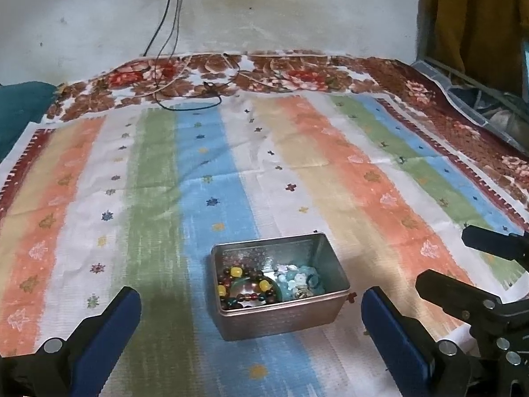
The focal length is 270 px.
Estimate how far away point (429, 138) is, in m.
0.725
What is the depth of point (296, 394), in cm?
23.3
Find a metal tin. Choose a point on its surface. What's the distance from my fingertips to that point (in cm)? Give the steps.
Where the fingertips would meet: at (250, 285), depth ≈ 13.1 cm
Metal tin: at (308, 249), depth ≈ 34.6 cm
Ahead = object depth - fingertip depth = 34.6 - 13.1 = 21.5 cm
Right of the fingertips ≈ 7.5 cm
Down from the fingertips ≈ 1.0 cm
Total distance = sqrt(ahead^2 + right^2 + down^2) = sqrt(21.5^2 + 7.5^2 + 1.0^2) = 22.8 cm
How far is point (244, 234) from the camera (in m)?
0.414
